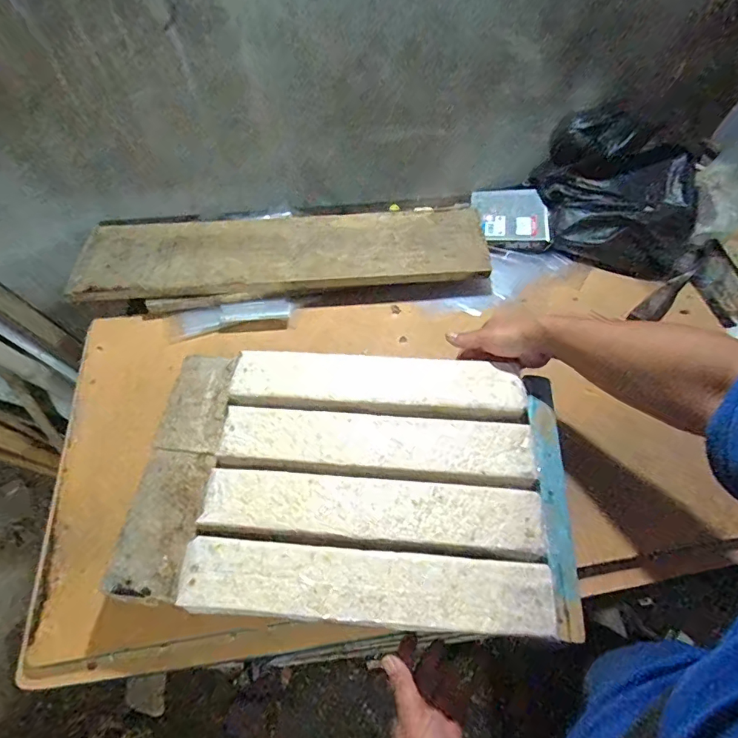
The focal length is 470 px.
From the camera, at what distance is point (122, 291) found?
763 mm

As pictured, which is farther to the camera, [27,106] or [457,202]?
[457,202]

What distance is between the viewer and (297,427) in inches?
22.26

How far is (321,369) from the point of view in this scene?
0.621m

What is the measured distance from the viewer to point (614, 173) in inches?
32.15

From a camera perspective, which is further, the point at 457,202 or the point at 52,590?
the point at 457,202

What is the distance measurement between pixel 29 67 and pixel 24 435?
96.3cm

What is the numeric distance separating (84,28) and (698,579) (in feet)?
3.381

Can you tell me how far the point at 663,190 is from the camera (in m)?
0.781

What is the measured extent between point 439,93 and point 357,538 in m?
0.702

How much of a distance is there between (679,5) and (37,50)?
0.889 m

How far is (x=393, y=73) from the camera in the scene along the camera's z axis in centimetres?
72.2

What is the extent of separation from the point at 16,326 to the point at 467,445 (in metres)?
1.023

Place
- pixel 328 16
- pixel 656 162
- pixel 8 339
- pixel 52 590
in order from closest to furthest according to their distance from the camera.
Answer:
pixel 52 590 < pixel 328 16 < pixel 656 162 < pixel 8 339

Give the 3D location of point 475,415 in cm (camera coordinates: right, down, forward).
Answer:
(13.3, 5.8, 58.5)

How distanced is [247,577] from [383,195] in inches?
27.64

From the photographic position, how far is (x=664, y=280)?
0.840 metres

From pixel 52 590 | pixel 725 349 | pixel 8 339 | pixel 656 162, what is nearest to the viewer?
pixel 725 349

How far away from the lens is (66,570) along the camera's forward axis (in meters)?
0.585

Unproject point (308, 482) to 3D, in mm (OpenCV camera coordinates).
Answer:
(-68, 127, 529)

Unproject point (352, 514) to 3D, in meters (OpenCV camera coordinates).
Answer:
(-0.018, 0.155, 0.505)

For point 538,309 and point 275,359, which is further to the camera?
point 538,309

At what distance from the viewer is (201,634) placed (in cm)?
55.8
